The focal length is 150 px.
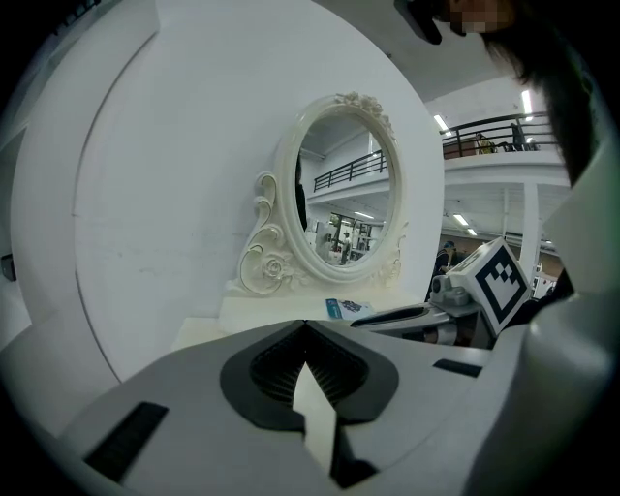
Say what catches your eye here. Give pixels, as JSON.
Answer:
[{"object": "ornate oval mirror", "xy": [344, 193]}]

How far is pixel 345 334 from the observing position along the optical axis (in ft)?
0.249

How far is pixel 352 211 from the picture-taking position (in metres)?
0.515

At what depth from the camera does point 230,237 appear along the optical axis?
0.374 m

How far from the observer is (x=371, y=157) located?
1.661 ft

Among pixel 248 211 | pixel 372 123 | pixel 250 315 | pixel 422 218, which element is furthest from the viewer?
pixel 422 218

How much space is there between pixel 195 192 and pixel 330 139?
0.443 meters

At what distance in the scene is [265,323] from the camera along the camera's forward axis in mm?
287

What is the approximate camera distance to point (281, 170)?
333 millimetres

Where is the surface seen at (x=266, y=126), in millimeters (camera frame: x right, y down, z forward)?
(-121, -358, 349)

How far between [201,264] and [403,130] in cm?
100.5

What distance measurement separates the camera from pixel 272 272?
14.31 inches

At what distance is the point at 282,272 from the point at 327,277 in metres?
0.149

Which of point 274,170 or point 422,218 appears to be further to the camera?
point 422,218

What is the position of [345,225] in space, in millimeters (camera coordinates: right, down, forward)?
(133, -80, 509)

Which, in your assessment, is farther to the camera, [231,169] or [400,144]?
[400,144]

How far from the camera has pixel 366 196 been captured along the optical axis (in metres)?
0.532

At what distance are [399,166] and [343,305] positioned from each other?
58.7 centimetres
